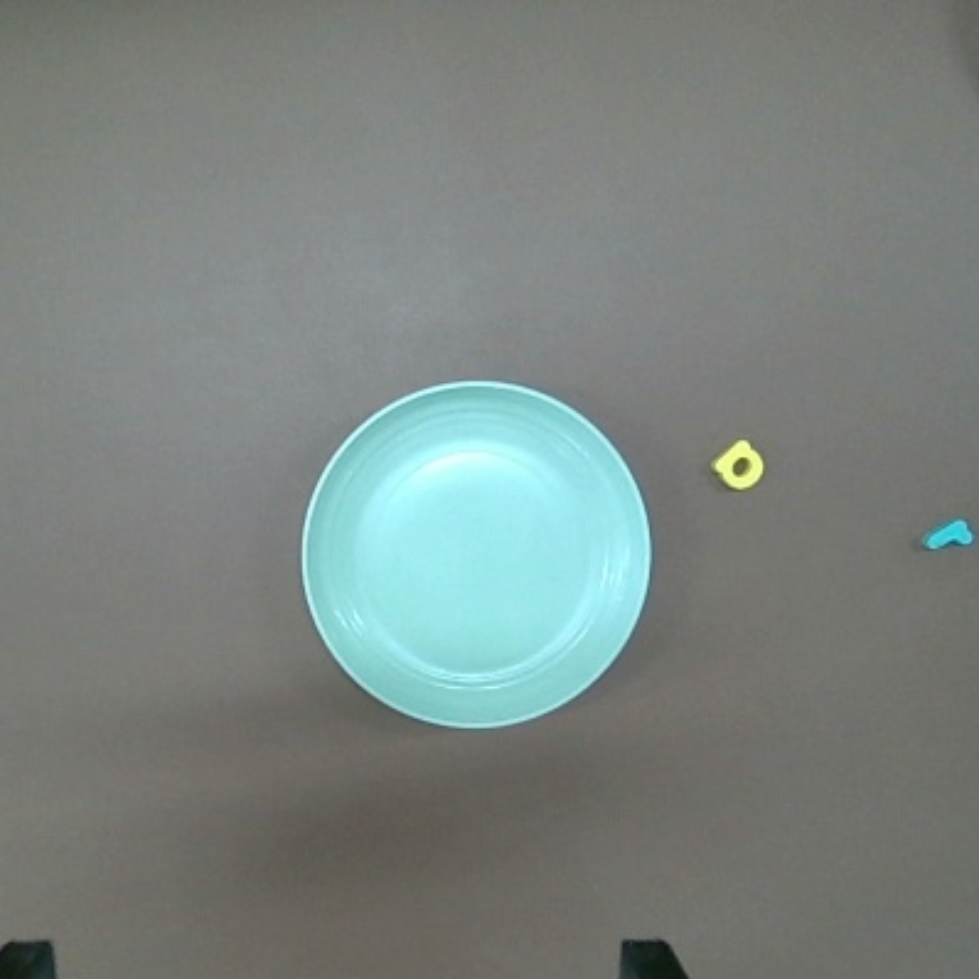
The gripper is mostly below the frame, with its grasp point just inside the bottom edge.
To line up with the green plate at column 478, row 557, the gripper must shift right.
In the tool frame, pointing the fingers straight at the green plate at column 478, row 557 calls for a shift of 0.055 m to the right and 0.053 m up.
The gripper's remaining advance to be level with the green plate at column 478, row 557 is 0.400 m.
